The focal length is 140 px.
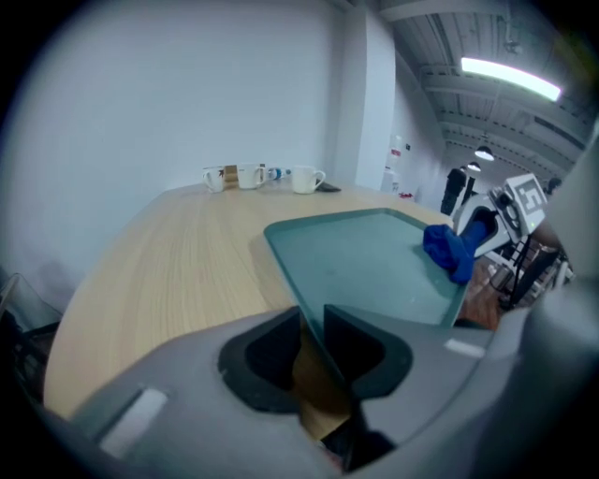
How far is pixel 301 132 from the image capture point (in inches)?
33.60

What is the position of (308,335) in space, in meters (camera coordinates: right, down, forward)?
(0.004, 0.086, 0.109)

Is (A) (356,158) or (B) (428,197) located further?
(B) (428,197)

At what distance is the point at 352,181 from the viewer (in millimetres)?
1039

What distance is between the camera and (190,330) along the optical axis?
86mm

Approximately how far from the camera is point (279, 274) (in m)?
0.155

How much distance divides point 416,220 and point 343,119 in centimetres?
111.3

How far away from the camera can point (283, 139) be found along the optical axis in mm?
817

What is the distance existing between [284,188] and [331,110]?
0.929 m

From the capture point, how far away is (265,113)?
67.5cm

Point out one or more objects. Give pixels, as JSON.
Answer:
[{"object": "cloth", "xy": [449, 251]}]

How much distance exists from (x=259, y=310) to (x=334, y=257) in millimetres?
106

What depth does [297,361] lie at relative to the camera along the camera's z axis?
0.307 ft

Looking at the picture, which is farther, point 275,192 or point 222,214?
point 275,192

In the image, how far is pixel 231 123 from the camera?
609mm

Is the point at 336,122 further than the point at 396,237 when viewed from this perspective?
Yes

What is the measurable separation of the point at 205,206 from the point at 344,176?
1045 millimetres

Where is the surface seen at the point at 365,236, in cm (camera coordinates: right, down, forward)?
(10.3, -0.2, 22.4)
